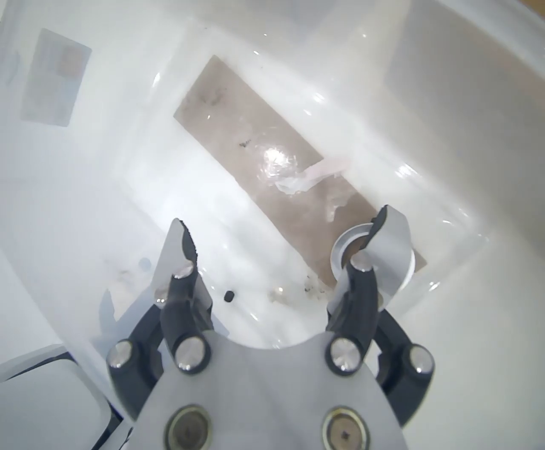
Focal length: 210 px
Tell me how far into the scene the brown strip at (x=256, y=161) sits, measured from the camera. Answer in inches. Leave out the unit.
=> 6.0
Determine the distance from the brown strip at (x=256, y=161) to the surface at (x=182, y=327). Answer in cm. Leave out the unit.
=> 11.7
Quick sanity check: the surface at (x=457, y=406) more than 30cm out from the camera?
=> no
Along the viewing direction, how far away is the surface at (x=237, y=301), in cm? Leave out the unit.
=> 17.5
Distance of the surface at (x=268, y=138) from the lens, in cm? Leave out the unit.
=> 14.7
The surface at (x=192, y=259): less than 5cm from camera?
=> no
